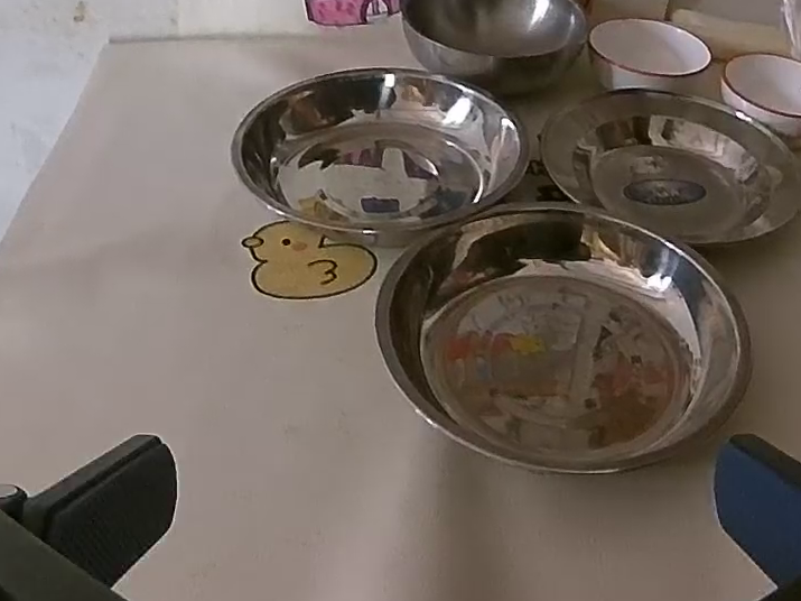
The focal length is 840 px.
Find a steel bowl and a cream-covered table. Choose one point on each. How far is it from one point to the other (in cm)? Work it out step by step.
Steel bowl: pixel (494, 29), depth: about 58.4 cm
Cream-covered table: pixel (167, 364), depth: about 38.0 cm
Gap across the image: about 26.7 cm
Depth gap = 58.4 - 38.0 = 20.4 cm
Total distance = sqrt(gap across the image^2 + depth gap^2) = sqrt(26.7^2 + 20.4^2) = 33.6 cm
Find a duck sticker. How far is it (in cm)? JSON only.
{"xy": [307, 258], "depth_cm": 44.1}
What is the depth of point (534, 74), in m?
0.538
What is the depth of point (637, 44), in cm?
58.9
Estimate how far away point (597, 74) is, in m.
0.572
